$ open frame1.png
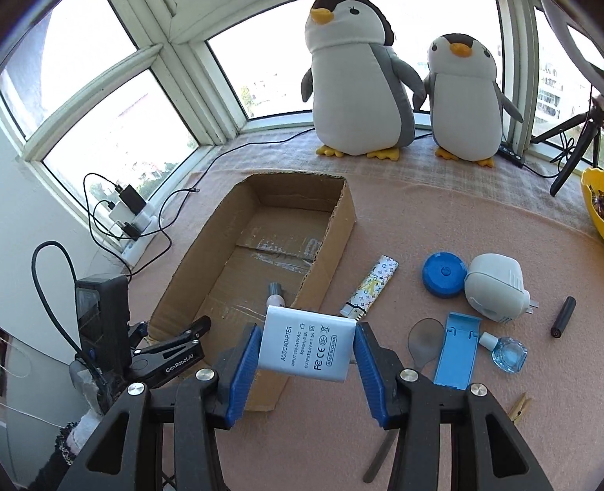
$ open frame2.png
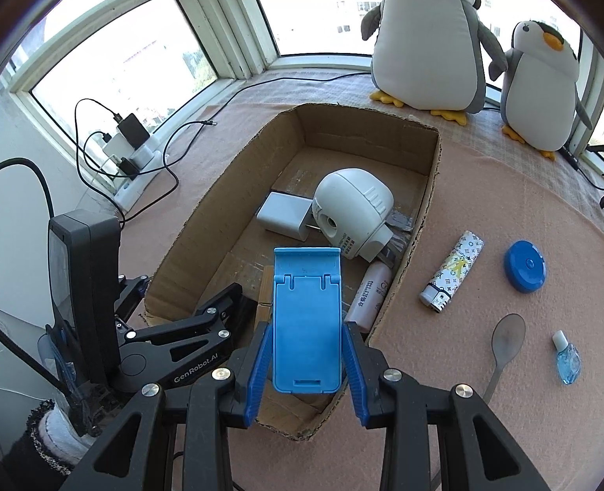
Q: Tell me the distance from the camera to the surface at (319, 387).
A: The depth is 106 millimetres.
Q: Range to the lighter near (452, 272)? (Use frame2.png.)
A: Depth: 169 millimetres.
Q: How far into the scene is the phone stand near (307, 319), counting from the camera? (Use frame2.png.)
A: Roughly 119 millimetres from the viewpoint.
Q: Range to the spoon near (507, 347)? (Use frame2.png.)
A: Roughly 130 millimetres from the viewpoint.
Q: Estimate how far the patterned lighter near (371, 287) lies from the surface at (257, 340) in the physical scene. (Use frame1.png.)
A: My estimate is 159 millimetres.
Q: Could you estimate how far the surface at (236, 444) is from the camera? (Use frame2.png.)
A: Roughly 150 millimetres from the viewpoint.
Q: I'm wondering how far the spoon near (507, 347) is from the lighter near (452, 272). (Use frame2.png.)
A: I'd say 83 millimetres.
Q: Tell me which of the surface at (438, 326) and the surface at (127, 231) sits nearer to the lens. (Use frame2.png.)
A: I'd say the surface at (438, 326).
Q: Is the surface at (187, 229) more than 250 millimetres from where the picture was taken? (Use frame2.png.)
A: No.
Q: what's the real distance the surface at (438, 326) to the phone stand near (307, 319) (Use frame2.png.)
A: I'd say 116 millimetres.
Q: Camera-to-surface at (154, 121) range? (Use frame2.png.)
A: Roughly 409 millimetres from the viewpoint.
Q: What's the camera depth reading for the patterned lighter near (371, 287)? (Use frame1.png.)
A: The depth is 236 millimetres.
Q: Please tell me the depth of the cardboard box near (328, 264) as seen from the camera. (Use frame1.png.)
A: Around 242 millimetres.
